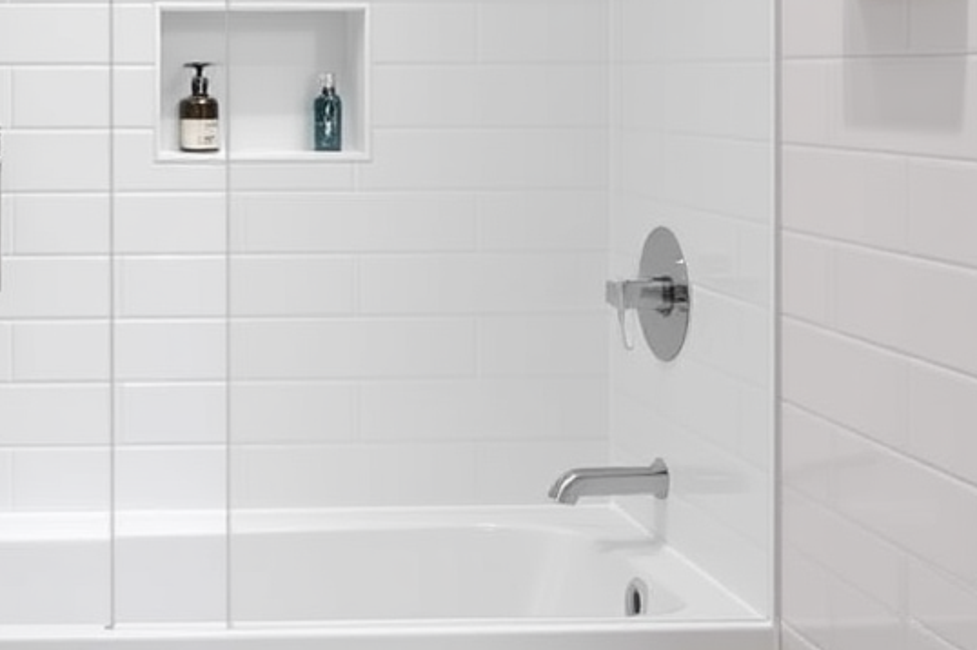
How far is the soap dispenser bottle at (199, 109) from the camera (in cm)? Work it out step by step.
Opposite edges: (199, 61), (199, 156)
Actual size ≈ 12.2 cm
Size in pixels = 156 − 61 = 95 px
Focal length ≈ 2090 px
Depth = focal length × actual size / size in pixels = 2090 × 12.2 / 95 = 268.4 cm
